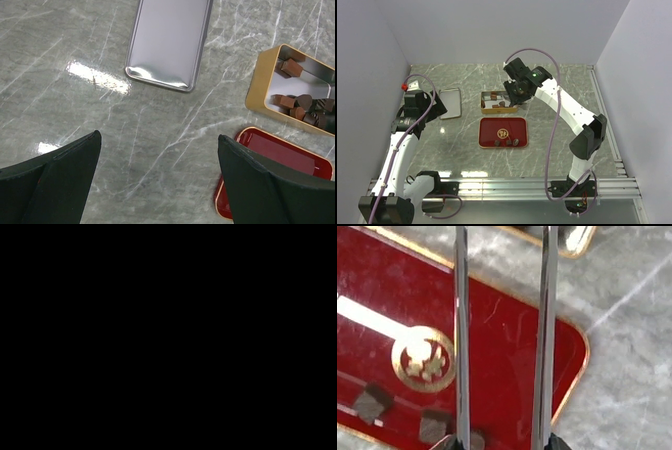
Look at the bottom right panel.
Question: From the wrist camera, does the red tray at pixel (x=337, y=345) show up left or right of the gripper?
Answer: left

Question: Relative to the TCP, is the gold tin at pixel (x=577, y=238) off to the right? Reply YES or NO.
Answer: YES

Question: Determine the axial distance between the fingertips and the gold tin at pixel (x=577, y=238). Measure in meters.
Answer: approx. 0.205 meters

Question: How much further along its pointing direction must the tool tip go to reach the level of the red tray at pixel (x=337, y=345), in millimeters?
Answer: approx. 164 millimeters

